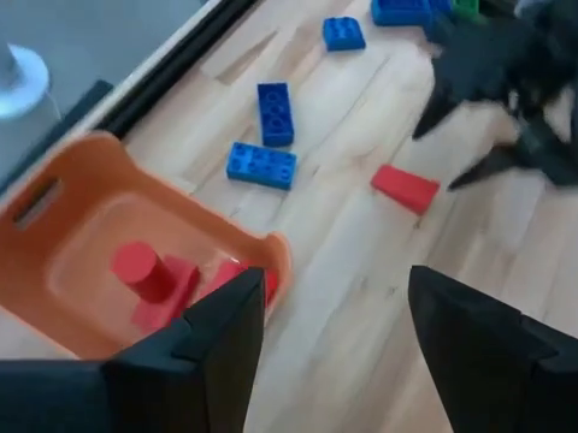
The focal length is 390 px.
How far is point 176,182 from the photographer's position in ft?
1.269

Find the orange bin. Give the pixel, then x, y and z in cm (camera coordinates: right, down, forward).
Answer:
(69,241), at (-19.4, 2.2, 34.8)

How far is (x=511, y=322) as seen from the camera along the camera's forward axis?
0.232ft

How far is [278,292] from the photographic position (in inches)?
11.11

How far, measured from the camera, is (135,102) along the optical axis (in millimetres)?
398

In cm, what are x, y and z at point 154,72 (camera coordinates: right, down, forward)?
(-14.0, -15.1, 41.1)

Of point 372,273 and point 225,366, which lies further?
point 372,273

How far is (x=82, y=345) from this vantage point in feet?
0.904

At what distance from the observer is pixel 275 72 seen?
17.51 inches

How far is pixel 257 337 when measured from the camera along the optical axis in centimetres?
9.8

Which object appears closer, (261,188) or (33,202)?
(33,202)

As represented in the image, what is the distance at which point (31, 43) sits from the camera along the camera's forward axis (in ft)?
4.738

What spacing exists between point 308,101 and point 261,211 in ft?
0.465

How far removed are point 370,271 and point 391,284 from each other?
0.024 meters

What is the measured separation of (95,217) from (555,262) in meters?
0.453

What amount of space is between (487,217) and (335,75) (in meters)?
0.231

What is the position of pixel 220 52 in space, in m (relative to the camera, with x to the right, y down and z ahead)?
(-0.078, -0.188, 0.448)

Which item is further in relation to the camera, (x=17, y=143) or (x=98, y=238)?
(x=17, y=143)
